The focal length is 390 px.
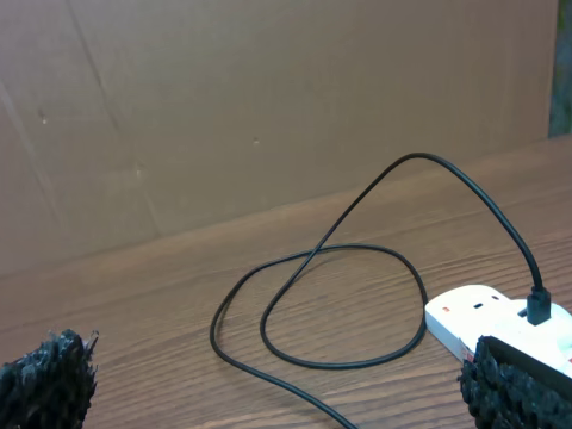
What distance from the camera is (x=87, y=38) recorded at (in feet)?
1.720

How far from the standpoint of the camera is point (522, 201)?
0.491 meters

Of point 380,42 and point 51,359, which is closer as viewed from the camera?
point 51,359

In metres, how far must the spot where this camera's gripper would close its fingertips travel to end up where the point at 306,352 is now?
0.266

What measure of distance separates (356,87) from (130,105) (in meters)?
0.336

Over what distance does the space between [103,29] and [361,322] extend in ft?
1.649

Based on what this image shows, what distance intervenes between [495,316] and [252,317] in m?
0.227

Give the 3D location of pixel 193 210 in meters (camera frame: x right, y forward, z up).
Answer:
(-0.151, 0.632, 0.007)

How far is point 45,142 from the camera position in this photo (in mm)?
571

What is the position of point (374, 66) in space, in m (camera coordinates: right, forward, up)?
(0.132, 0.571, 0.220)

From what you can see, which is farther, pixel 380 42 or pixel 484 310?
pixel 380 42

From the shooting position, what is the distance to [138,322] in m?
0.445

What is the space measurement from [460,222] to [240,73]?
36.4 cm

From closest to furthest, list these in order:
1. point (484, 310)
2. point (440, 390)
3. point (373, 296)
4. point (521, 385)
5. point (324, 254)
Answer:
point (521, 385) → point (440, 390) → point (484, 310) → point (373, 296) → point (324, 254)

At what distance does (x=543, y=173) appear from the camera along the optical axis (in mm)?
546

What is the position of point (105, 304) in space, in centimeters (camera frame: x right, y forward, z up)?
(-23.2, 49.7, -11.6)

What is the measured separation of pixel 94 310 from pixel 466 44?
2.098 ft

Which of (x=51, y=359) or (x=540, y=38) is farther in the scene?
(x=540, y=38)

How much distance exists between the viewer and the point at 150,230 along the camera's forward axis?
25.19 inches

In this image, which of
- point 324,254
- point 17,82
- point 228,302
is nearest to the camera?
point 228,302

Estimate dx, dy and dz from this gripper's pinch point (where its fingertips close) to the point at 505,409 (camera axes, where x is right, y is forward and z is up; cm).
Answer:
(4.7, -1.3, -0.7)

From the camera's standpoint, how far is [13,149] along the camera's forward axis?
1.875 feet

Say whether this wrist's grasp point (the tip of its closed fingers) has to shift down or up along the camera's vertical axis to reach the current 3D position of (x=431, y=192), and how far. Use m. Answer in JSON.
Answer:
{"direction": "up", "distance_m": 0.067}

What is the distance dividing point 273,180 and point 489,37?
1.275 ft

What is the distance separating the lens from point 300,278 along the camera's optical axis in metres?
0.450

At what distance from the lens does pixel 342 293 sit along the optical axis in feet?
1.341

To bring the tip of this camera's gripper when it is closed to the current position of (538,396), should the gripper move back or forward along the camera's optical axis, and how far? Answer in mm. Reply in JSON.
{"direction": "back", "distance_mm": 23}
